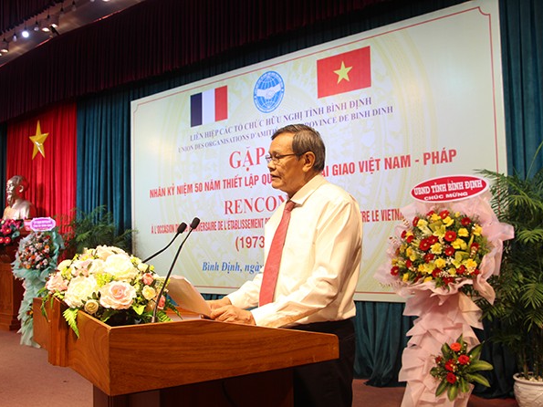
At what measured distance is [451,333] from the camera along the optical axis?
2878 mm

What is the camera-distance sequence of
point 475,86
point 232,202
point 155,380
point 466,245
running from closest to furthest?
1. point 155,380
2. point 466,245
3. point 475,86
4. point 232,202

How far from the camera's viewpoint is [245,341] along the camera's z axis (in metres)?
1.31

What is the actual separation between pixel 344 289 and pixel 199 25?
4.21 metres

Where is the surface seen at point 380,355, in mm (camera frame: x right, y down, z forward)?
(823, 1152, 4153)

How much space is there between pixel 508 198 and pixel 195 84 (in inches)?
137

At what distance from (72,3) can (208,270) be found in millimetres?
3539

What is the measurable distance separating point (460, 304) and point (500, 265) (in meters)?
0.29

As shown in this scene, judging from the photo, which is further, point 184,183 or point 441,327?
point 184,183

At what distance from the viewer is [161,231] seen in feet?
19.0

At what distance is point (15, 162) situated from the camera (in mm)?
8317

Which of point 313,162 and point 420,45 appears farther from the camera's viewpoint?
point 420,45

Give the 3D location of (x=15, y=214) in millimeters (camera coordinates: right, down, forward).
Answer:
(-3421, 152, 7356)

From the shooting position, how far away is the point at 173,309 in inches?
65.2

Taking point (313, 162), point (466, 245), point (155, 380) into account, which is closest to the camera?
point (155, 380)

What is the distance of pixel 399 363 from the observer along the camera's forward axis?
13.4 ft

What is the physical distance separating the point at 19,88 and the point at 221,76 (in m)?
3.82

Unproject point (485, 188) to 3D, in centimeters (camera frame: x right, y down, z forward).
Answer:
(109, -8, 279)

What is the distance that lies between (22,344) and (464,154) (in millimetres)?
4962

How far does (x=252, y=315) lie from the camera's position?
1.69 meters

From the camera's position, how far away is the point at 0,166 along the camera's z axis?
8.64 metres

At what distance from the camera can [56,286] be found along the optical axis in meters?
1.59
